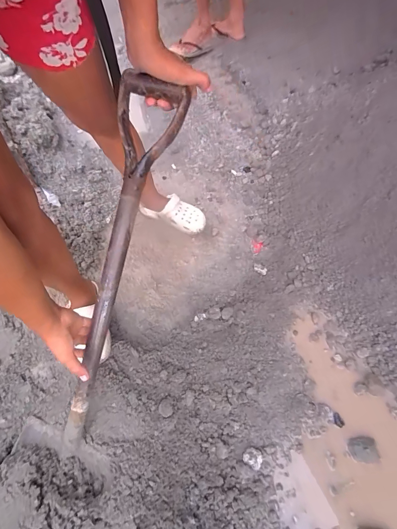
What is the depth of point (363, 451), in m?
0.748
